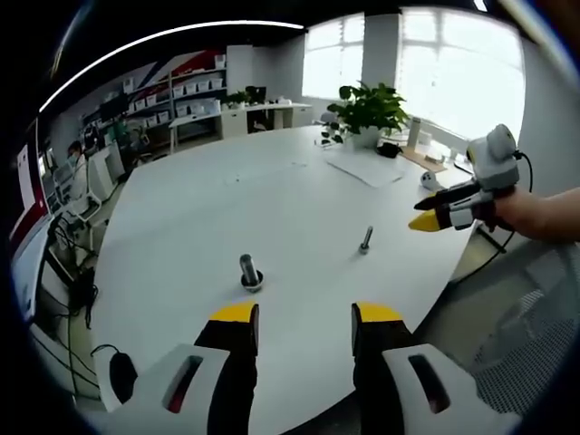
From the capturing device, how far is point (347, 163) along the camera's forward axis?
2.331 feet

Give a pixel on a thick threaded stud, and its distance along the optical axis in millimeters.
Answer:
(250,271), 259 millimeters

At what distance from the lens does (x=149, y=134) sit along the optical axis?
11.737 feet

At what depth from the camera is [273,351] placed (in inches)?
8.30

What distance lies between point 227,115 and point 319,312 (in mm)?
3062

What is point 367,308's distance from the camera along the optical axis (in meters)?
0.09

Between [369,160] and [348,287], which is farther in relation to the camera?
[369,160]

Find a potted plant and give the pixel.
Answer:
(367, 111)

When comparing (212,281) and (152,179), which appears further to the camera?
(152,179)

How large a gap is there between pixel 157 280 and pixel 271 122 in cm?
403.7

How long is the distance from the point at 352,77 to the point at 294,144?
9.733ft

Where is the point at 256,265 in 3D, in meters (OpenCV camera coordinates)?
(-0.080, 0.079, 0.326)

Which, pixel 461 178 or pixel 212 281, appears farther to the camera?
pixel 461 178

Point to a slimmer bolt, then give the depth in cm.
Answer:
(365,240), 33.8 cm

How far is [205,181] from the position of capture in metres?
0.57

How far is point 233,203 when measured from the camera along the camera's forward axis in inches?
18.58

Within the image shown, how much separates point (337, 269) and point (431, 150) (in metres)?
1.33

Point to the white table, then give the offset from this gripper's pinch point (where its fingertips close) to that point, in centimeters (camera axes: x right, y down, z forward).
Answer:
(227, 199), offset (-19.9, -10.6, 36.1)

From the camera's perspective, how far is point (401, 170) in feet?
2.30

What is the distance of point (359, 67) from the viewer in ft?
8.00

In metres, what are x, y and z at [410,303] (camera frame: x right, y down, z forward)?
(0.181, 0.139, 0.264)
